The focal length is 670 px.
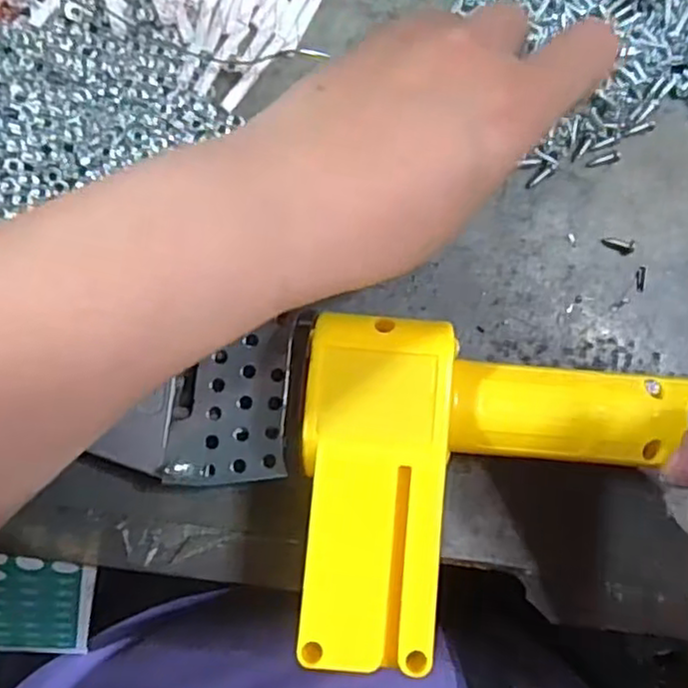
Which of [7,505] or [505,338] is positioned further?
[505,338]

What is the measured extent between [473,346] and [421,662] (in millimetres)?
122

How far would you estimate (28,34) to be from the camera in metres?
0.27

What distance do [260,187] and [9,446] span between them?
0.09 m

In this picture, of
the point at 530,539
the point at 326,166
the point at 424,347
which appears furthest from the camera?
the point at 530,539

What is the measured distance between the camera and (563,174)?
0.28 m

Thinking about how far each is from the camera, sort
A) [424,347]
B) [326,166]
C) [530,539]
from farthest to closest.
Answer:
[530,539] > [424,347] > [326,166]

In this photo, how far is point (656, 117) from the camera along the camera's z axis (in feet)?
0.94

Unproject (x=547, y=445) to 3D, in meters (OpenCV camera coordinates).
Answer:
(0.070, 0.035, 0.225)

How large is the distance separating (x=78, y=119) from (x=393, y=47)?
13.8 centimetres

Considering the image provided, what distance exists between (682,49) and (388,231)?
0.19 m

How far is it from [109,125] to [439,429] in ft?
0.58

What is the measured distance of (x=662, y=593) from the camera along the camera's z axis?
0.26 metres

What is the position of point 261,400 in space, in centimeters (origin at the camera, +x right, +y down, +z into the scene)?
(-2.9, 2.0, 24.0)

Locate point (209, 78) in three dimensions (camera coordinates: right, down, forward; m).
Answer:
(-0.054, -0.109, 0.275)

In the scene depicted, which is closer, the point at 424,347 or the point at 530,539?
the point at 424,347

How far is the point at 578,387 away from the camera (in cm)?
22.0

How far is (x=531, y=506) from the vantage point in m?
0.27

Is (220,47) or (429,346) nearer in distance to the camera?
(429,346)

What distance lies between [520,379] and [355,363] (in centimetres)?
5.7

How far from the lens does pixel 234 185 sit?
18.3cm

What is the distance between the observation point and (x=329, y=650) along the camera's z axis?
208 mm

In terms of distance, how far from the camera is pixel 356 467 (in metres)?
0.22
